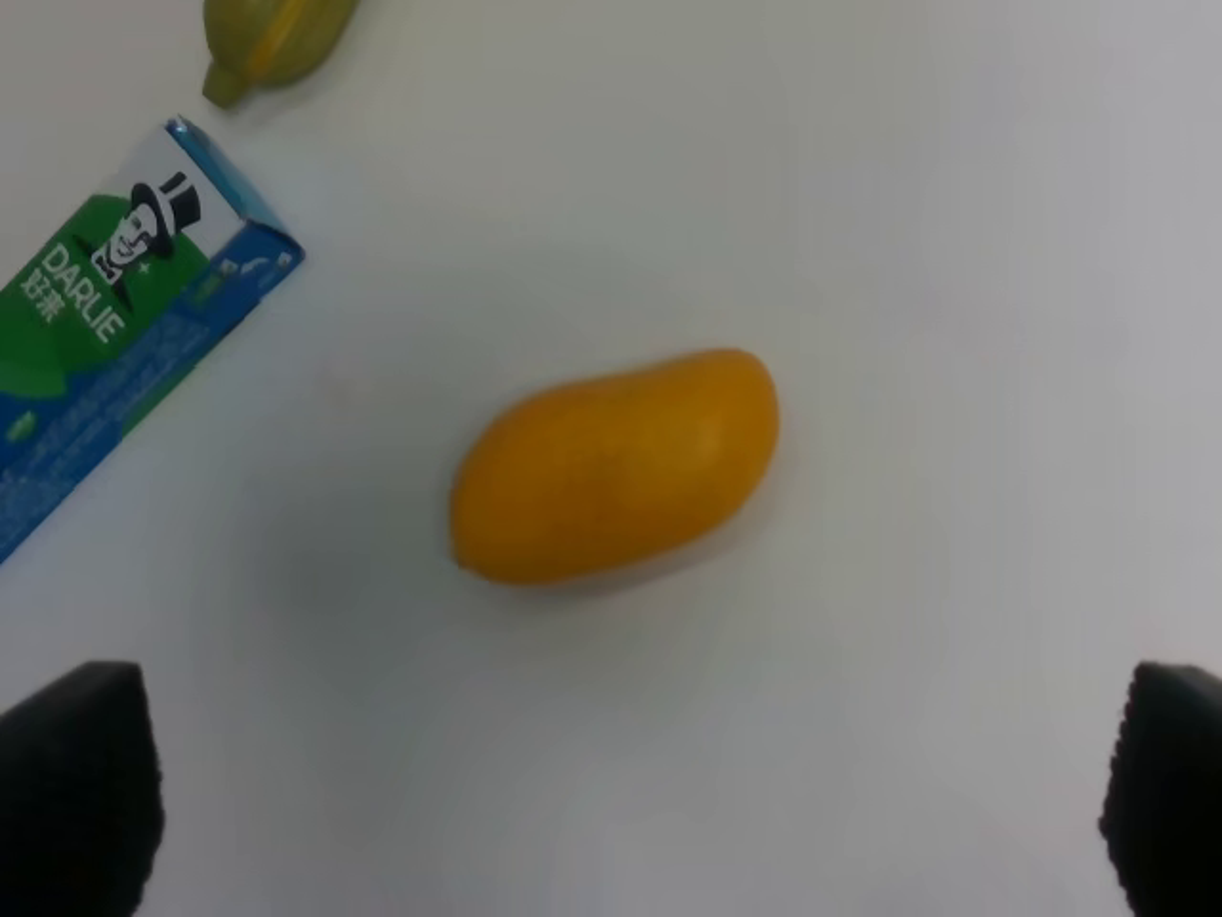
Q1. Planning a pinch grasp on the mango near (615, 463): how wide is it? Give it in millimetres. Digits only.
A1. 63

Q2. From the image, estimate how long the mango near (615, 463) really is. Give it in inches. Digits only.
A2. 4.4

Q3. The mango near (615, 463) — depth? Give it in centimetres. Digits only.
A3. 36.1

